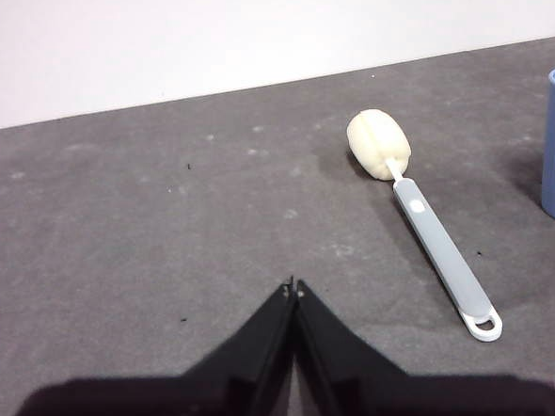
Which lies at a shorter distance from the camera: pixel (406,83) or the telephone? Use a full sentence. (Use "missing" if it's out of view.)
missing
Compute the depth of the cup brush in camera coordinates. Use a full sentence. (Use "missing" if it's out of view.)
The camera is separated from the cup brush by 317 millimeters.
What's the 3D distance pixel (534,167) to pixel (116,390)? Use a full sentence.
distance from pixel (534,167) to pixel (116,390) is roughly 449 millimeters
